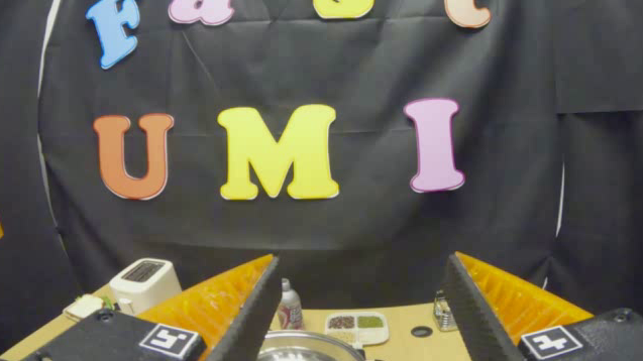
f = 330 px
In this picture, how far from the camera is pixel [622, 163]?
(A) 1.170 meters
(B) 0.543 meters
(C) 2.522 meters
(B) 0.543 meters

I'd like the distance from the camera to pixel [484, 142].
(A) 0.857 meters
(B) 0.504 meters
(A) 0.857 meters

From pixel [217, 336], how far is pixel [296, 219]?
(A) 0.460 meters
(B) 0.873 meters
(B) 0.873 meters

What distance separates pixel [217, 336] from the camera?
(A) 0.040 meters
(B) 0.019 meters
(C) 0.179 meters
(D) 0.084 meters
(D) 0.084 meters

Work out how far pixel [484, 142] is from pixel [241, 298].
(A) 1.781 meters
(B) 0.913 meters
(C) 0.469 meters
(B) 0.913 meters

